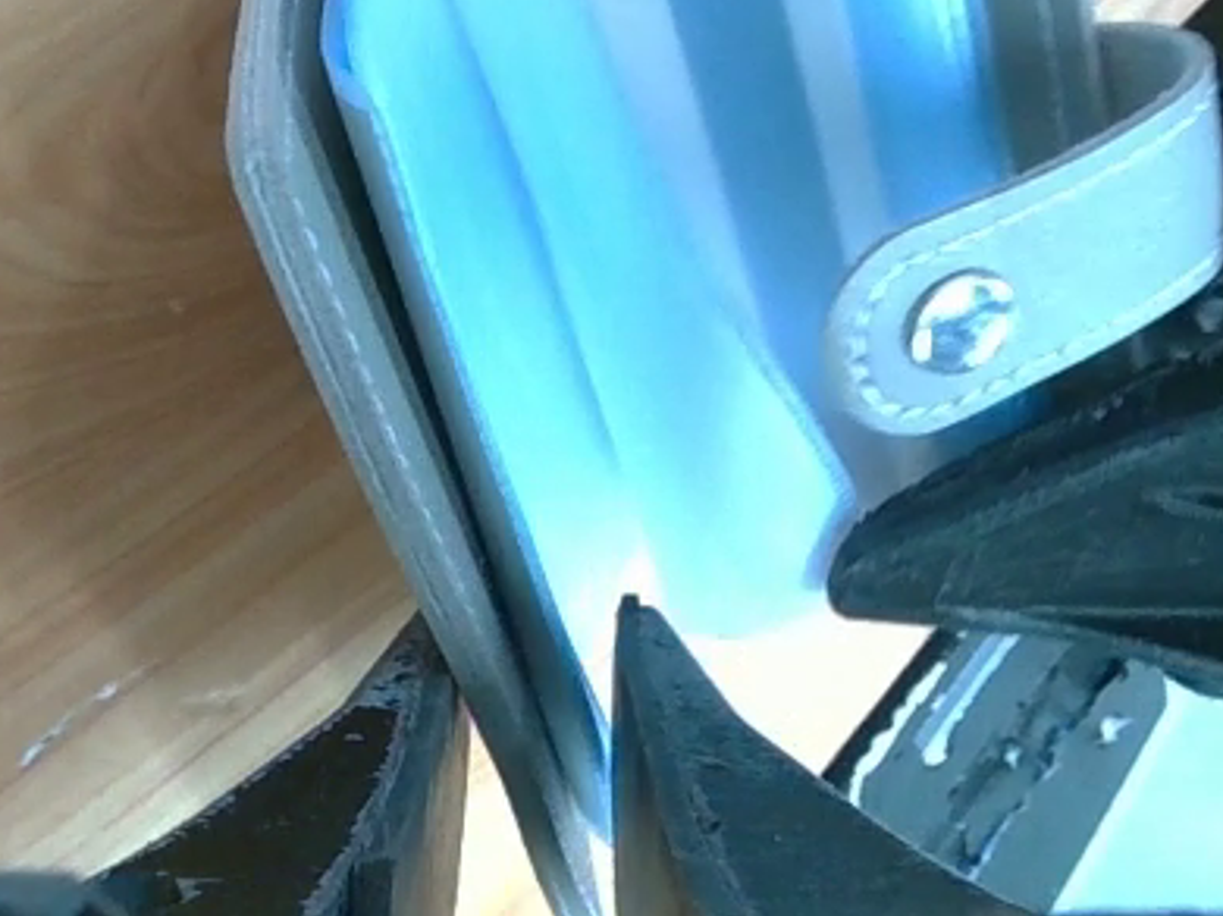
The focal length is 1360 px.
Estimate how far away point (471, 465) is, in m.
0.12
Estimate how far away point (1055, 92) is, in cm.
12.8
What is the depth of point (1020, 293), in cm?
12.0
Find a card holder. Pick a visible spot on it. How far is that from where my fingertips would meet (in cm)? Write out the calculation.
Where the fingertips would meet: pixel (542, 630), depth ≈ 14.9 cm
Card holder: pixel (682, 79), depth ≈ 12.5 cm
Ahead = object depth - fingertip depth = 12.5 - 14.9 = -2.4 cm
Right of the fingertips ≈ 1.3 cm
Down from the fingertips ≈ -5.4 cm
Total distance = sqrt(ahead^2 + right^2 + down^2) = sqrt((-2.4)^2 + 1.3^2 + (-5.4)^2) = 6.1 cm
